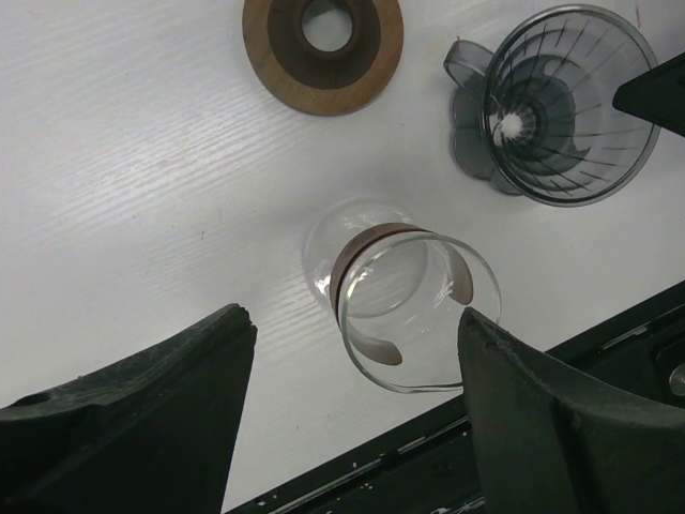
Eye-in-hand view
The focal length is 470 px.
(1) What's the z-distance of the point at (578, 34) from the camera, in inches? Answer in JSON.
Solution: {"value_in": 10}
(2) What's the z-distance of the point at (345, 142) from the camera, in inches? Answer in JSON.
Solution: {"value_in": 12}
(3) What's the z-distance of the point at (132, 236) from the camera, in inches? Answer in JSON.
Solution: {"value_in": 12}
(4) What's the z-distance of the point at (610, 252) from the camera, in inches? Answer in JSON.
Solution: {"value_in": 14}
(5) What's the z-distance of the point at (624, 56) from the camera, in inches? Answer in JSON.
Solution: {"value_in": 10}
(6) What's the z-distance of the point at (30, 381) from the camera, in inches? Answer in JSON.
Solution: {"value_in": 12}
